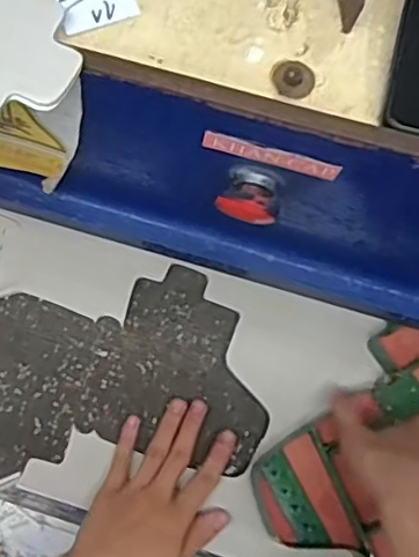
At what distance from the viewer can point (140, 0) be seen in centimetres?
37.6

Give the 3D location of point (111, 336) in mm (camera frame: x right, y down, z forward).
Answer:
(-94, 54, 619)

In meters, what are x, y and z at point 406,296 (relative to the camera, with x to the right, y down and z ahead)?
(0.152, 0.013, 0.560)

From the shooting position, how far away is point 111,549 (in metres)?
0.508

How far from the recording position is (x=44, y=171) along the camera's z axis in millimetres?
491

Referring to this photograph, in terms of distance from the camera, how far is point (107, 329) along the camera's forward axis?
0.620 m

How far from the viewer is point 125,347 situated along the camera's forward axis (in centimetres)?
62.0

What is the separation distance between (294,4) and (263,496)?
0.392 m

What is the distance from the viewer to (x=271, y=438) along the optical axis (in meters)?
0.609

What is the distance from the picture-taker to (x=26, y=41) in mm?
340

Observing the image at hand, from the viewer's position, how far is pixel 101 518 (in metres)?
0.530

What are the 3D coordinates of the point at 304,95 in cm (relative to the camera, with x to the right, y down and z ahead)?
(5.0, -10.1, 37.3)

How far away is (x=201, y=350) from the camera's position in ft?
2.074
